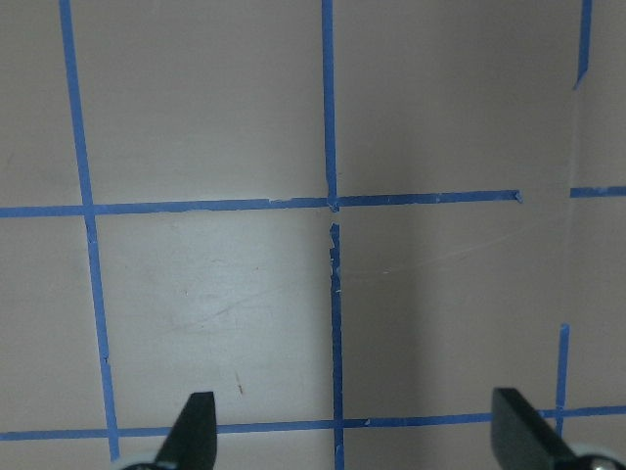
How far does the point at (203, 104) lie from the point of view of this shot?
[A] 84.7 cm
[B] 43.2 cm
[B] 43.2 cm
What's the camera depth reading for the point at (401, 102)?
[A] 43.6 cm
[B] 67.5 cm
[A] 43.6 cm
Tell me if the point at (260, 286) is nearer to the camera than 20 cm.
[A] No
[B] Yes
[A] No
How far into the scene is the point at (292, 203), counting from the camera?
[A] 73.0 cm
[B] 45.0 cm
[B] 45.0 cm
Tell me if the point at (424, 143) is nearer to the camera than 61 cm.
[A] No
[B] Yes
[B] Yes
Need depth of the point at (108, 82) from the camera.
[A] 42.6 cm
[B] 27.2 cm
[A] 42.6 cm
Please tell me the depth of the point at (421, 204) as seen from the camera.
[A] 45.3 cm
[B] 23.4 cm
[A] 45.3 cm
